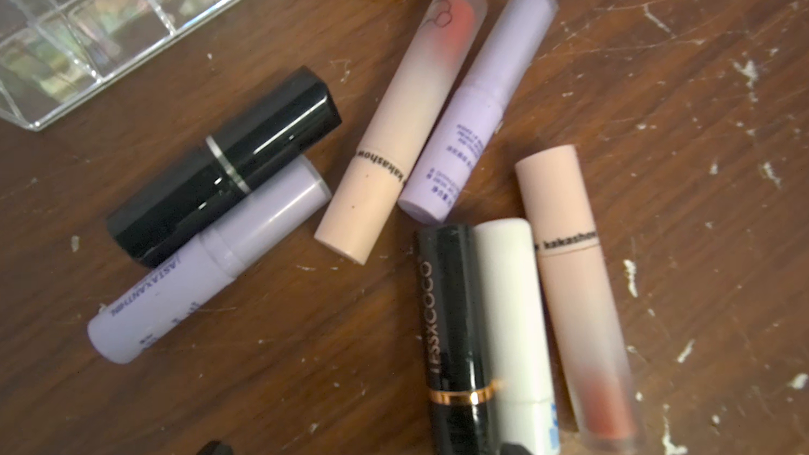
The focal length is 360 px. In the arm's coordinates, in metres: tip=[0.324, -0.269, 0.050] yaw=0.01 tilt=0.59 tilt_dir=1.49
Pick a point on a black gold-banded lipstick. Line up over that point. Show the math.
Black gold-banded lipstick: pixel (456, 368)
Going straight down, the gripper lands at: (356, 413)
Error right in the picture ≈ 0.030 m
Error up in the picture ≈ 0.017 m
Picture right, in the arm's axes = (cos(yaw), sin(yaw)) = (cos(0.01), sin(0.01)) = (1.000, 0.010)
Picture up, in the arm's axes = (-sin(yaw), cos(yaw)) = (-0.010, 1.000)
Move = error right × picture right + error up × picture up = 0.030 × (1.000, 0.010) + 0.017 × (-0.010, 1.000) = (0.030, 0.017) m
Target = tip + move = (0.324, -0.269) + (0.030, 0.017) = (0.354, -0.252) m
Distance to move = √(0.030² + 0.017²) = 0.034 m
Lined up before moving (within 0.02 m)? 0.034 ≥ 0.02, so no
